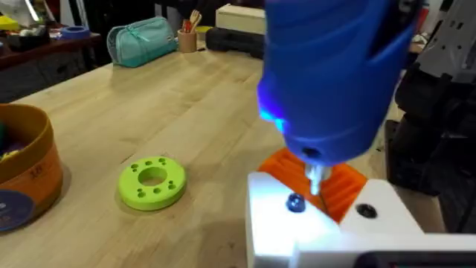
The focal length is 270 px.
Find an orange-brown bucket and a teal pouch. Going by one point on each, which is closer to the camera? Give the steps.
Orange-brown bucket: pixel (30, 170), depth ≈ 28.8 cm
Teal pouch: pixel (141, 41), depth ≈ 71.5 cm
Depths: 28.8 < 71.5
Answer: orange-brown bucket
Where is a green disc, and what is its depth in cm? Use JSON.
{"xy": [152, 179], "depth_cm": 38.0}
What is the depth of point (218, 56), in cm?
83.4
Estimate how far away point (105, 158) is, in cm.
41.6
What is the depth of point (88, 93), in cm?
58.4
